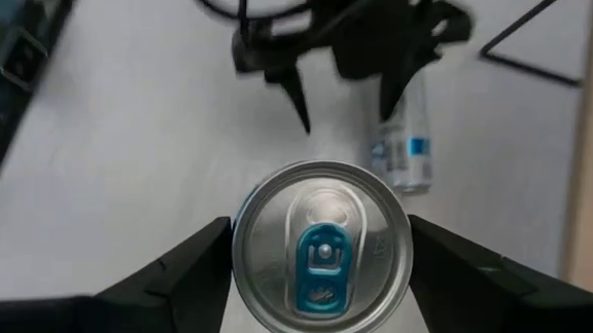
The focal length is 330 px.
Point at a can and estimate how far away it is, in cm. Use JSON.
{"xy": [321, 254], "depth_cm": 9.5}
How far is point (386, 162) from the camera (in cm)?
31.5
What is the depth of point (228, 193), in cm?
34.6
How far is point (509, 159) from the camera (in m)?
0.384
